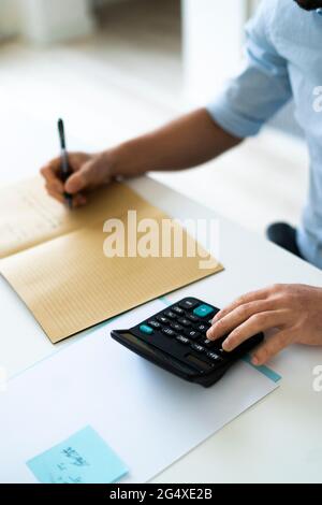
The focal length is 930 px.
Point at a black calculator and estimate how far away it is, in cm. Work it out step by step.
Position in the image: (184, 342)
Opposite edges: (113, 330), (244, 355)
Apparent span = √((244 - 113)² + (355 - 330)²) = 133 px
True span ≈ 13.5 cm
Depth = focal length × true span / apparent span = 930 × 13.5 / 133 = 94.4 cm
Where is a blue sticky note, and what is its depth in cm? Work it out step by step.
Position in the image: (78, 461)
Opposite edges: (27, 464), (119, 459)
Apparent span = √((119 - 27)² + (464 - 459)²) = 92 px
True span ≈ 8.6 cm
Depth = focal length × true span / apparent span = 930 × 8.6 / 92 = 86.9 cm
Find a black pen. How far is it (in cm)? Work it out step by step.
Position in the image: (64, 162)
Opposite edges: (60, 119), (69, 207)
Apparent span = √((69 - 60)² + (207 - 119)²) = 88 px
True span ≈ 11.6 cm
Depth = focal length × true span / apparent span = 930 × 11.6 / 88 = 122.6 cm
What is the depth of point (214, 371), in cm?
91.5
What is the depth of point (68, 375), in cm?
94.0
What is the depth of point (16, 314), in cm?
101.2
